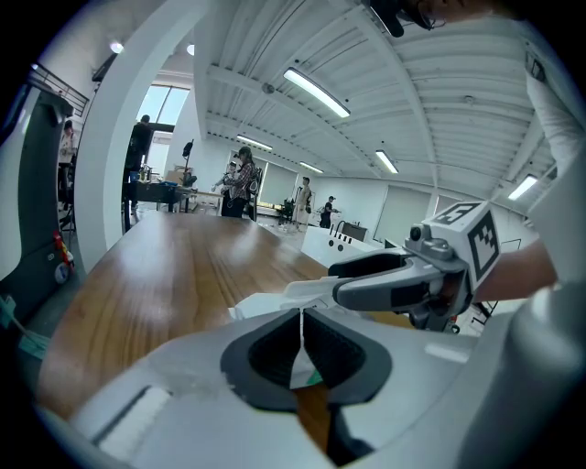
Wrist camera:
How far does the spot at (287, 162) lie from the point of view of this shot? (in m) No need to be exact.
around 4.61 m
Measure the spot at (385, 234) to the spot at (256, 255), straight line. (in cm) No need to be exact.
around 489 cm
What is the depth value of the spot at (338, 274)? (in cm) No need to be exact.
around 18 cm
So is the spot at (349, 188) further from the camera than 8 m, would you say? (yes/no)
no
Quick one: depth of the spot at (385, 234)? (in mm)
around 4204 mm
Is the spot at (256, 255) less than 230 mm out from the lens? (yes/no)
no
